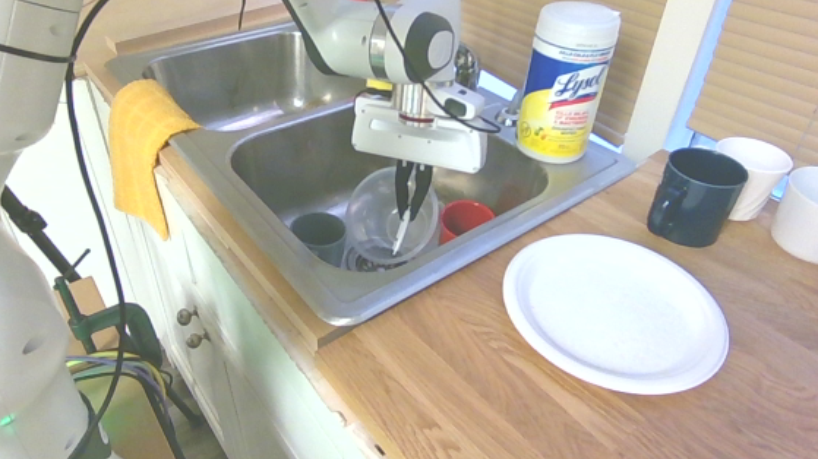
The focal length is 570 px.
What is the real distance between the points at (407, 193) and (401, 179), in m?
0.024
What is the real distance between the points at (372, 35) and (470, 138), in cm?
20.6
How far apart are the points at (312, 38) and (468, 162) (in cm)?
27.5
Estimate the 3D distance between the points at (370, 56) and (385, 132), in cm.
17.5
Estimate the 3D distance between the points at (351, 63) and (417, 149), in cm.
18.1
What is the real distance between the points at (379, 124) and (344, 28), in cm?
18.6
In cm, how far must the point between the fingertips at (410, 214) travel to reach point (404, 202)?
2.6
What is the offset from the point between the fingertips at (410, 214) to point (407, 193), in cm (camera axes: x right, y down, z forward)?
-0.7, -3.2, -2.2
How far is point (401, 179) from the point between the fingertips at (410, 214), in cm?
6.2
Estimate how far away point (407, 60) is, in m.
0.666
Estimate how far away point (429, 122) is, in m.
0.799
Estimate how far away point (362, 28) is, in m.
0.685
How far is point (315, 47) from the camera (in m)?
0.719
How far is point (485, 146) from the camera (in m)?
0.796
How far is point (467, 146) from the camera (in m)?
0.791
